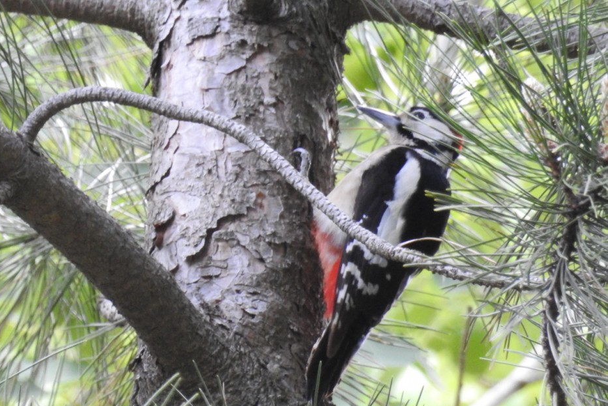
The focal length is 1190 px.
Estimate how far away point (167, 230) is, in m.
0.692
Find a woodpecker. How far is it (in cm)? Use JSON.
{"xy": [387, 218], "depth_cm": 85.1}
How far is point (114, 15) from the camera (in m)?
0.765
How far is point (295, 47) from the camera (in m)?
0.729
